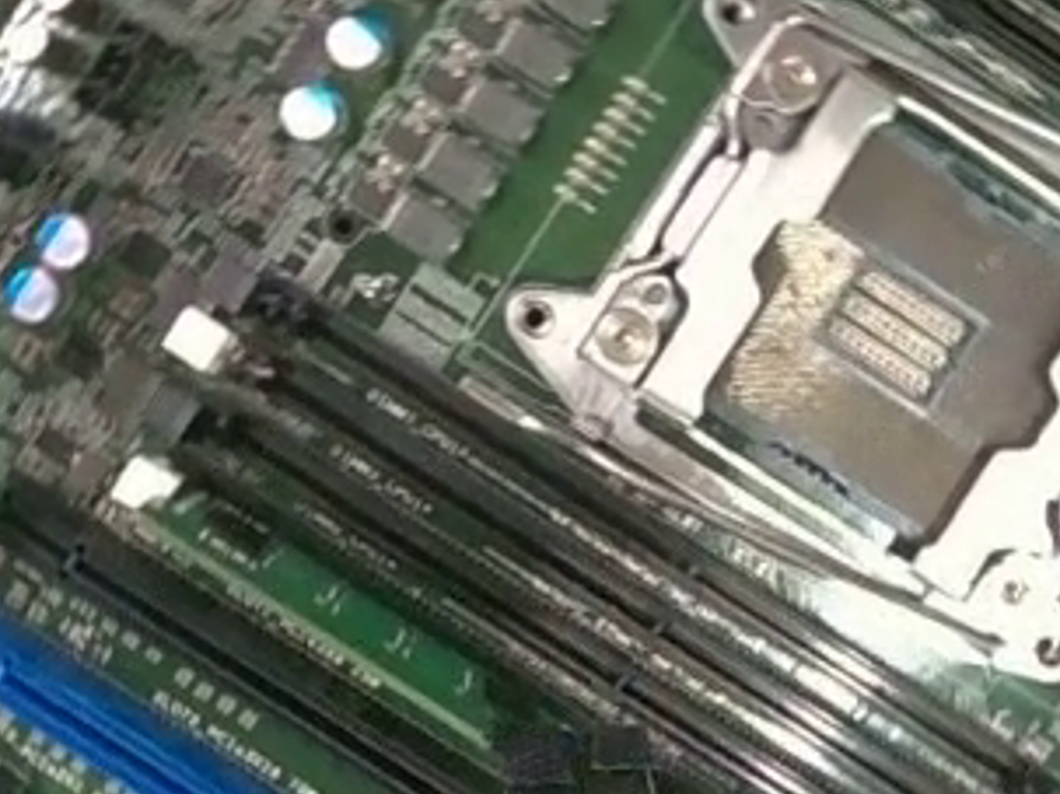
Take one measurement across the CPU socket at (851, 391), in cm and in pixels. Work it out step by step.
Real size: about 7.6 cm
Edges: (752, 546), (1029, 117)
Apparent size = sqrt((1029 - 752)^2 + (546 - 117)^2) = 511 px
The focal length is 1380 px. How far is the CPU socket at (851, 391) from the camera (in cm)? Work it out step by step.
Depth = focal length * real size / apparent size = 1380 * 7.6 / 511 = 20.5 cm
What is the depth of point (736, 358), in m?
0.207
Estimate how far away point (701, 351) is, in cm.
20.2
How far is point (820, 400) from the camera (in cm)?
20.8
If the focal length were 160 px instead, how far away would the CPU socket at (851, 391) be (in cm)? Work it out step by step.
Depth = focal length * real size / apparent size = 160 * 7.6 / 511 = 2.4 cm
